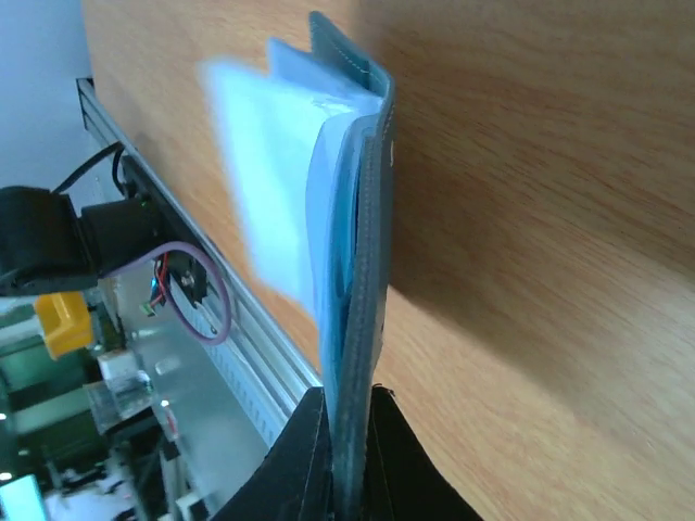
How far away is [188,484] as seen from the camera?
2.432 feet

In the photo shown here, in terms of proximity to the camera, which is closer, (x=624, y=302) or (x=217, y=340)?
(x=624, y=302)

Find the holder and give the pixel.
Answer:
[352, 282]

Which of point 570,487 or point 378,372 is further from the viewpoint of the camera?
point 378,372

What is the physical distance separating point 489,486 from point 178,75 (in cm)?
31.9

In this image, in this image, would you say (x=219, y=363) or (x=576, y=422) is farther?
(x=219, y=363)

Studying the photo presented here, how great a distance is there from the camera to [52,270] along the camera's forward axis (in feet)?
1.103

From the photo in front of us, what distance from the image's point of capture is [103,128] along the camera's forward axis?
0.537 meters

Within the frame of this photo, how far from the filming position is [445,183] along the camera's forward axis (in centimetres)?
14.9

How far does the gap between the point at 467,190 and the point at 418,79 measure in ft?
0.137

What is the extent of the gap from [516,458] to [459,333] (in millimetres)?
50

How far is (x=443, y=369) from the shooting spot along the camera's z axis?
0.571 ft

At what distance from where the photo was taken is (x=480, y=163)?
0.136m

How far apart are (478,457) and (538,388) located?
0.163ft

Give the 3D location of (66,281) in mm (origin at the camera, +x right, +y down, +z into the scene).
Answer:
(-231, 20, 353)

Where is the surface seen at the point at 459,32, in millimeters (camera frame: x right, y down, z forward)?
(35, -69, 129)

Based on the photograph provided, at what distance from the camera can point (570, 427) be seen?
135 mm

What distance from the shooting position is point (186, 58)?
29.1cm
